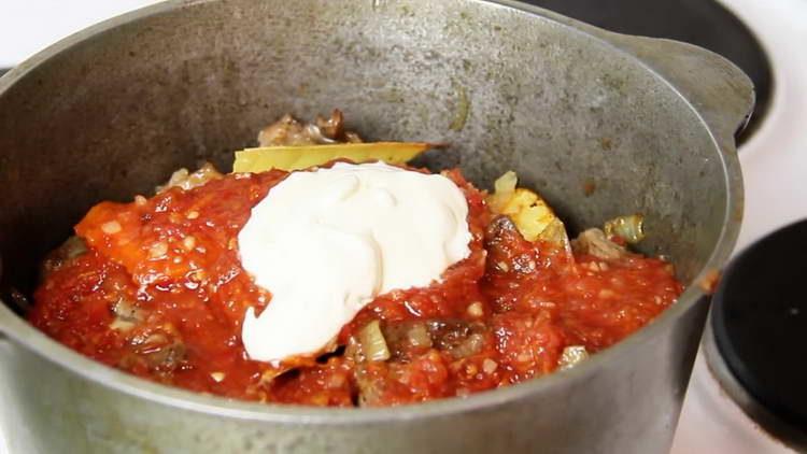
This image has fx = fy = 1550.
Query: Estimate the physical length of the red sauce seen at (207,295) from the picture. Answer in a sentence.
Result: The longest visible dimension of the red sauce seen at (207,295) is 18.1 centimeters.
Query: Give the depth of the sour cream dollop seen at (343,249) relative to the camera. Answer in a sentence.
Result: The distance from the camera to the sour cream dollop seen at (343,249) is 44.1 centimeters.
